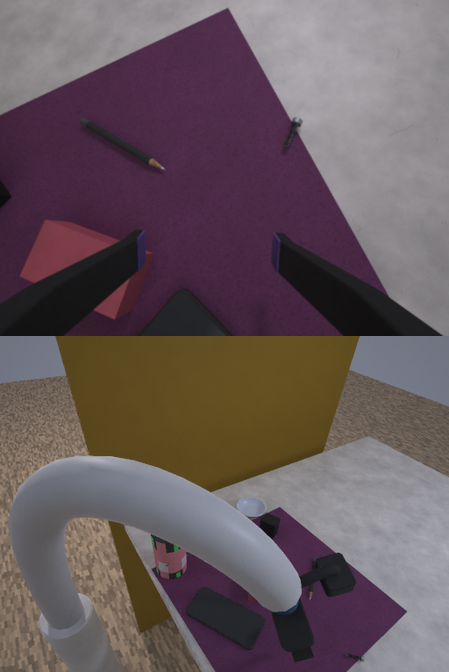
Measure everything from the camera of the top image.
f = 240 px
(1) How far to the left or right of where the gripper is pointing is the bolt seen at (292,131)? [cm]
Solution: 7.5 cm right
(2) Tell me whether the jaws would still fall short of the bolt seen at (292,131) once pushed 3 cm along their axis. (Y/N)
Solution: Y
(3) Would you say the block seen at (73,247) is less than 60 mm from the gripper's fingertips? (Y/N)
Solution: N
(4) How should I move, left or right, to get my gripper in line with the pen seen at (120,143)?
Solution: Left
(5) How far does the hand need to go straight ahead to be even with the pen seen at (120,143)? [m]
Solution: 0.094 m
